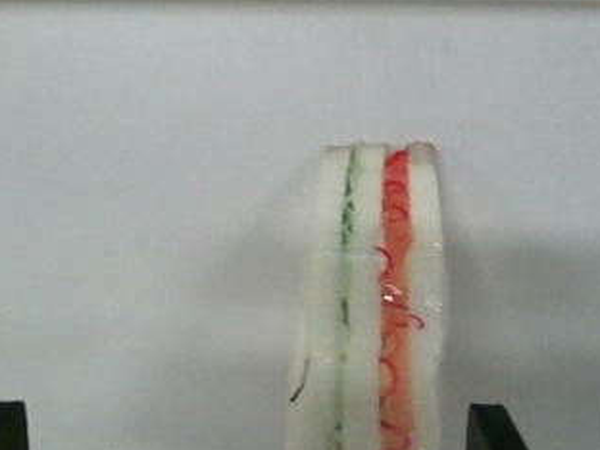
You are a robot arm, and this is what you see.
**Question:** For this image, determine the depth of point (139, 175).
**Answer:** 0.331 m

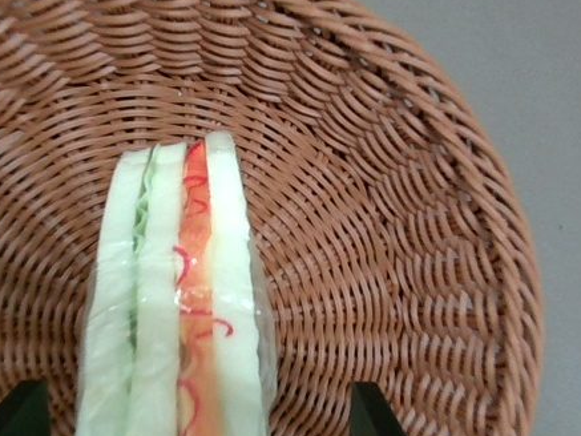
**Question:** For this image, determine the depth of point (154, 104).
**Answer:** 0.216 m

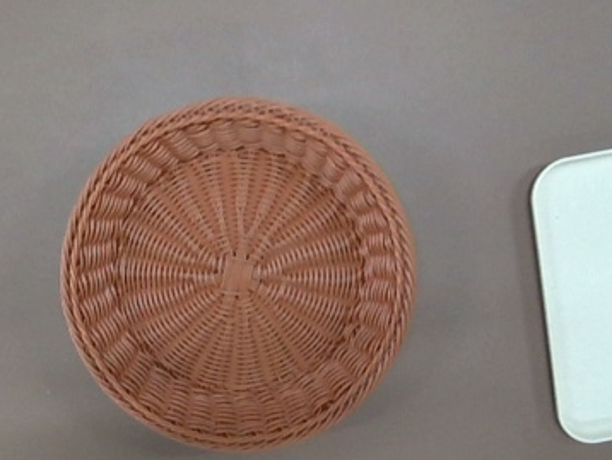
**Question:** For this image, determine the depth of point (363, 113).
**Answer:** 0.604 m

